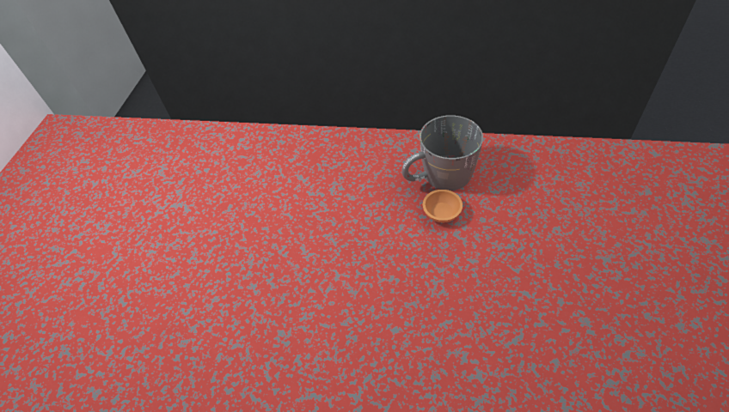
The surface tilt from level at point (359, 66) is 90°.
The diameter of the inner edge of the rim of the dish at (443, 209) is 49 millimeters.
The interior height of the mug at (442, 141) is 74 millimeters.
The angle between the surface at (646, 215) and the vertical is 90°.
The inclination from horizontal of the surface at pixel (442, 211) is 0°.
